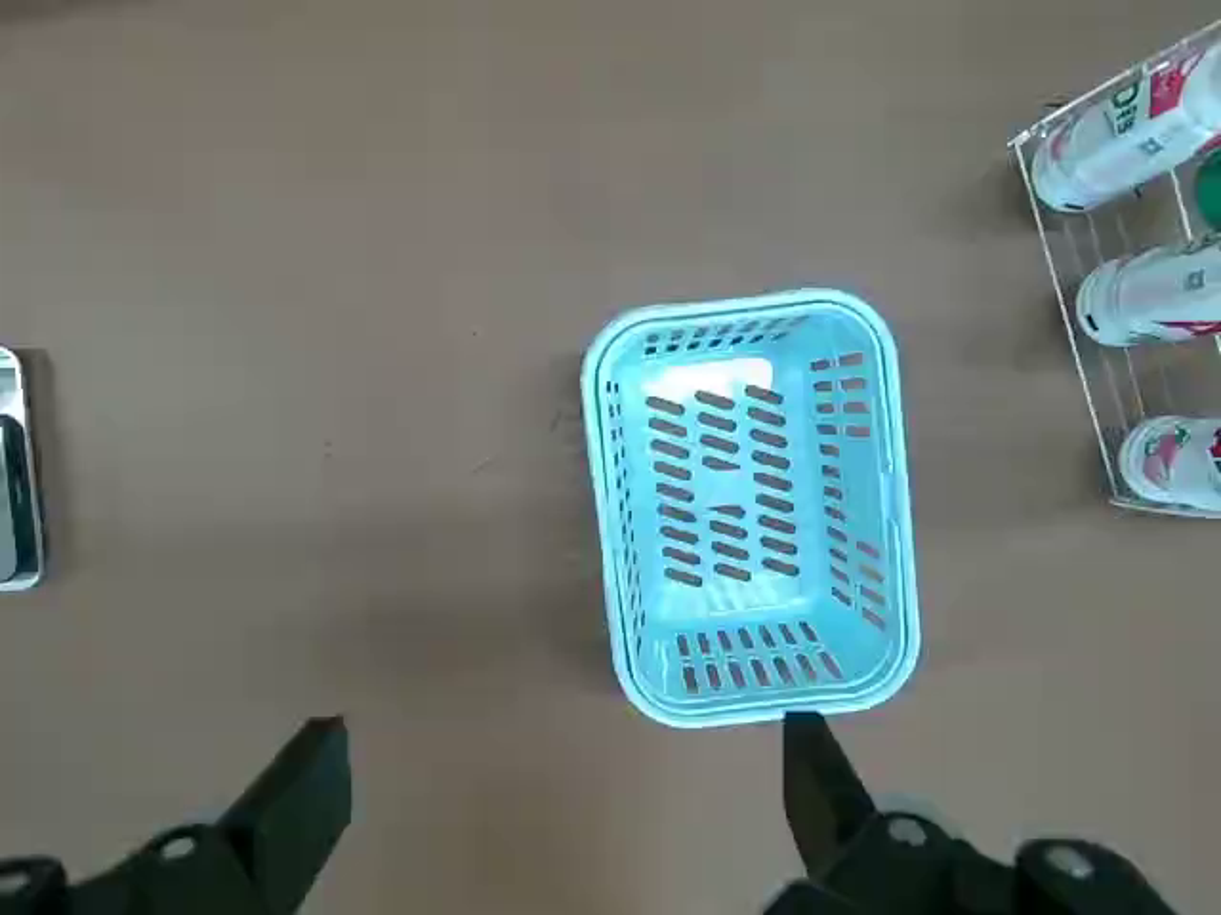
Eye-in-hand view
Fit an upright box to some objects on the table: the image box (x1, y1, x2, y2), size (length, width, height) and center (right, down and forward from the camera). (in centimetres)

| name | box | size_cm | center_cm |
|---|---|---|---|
| light blue plastic basket | [582, 290, 920, 726] | [26.7, 19.6, 15.8] | [9.2, 3.0, 54.5] |

